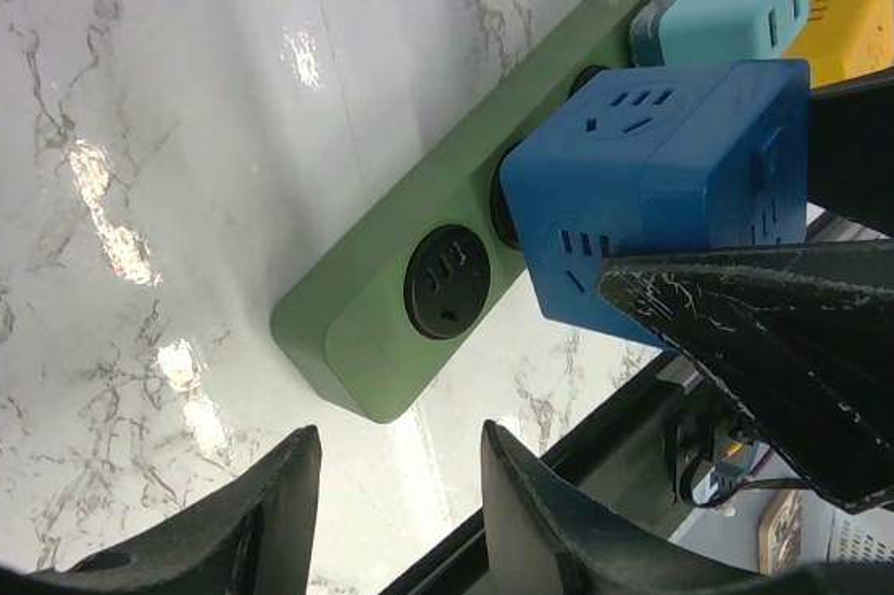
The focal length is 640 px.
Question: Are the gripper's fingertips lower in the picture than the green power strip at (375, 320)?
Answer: yes

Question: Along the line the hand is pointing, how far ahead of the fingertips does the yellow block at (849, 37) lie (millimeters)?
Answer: approx. 229 mm

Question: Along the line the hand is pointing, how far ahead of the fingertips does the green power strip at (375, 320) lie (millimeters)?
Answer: approx. 48 mm

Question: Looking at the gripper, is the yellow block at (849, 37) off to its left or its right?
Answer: right

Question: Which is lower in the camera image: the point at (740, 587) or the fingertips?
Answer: the point at (740, 587)

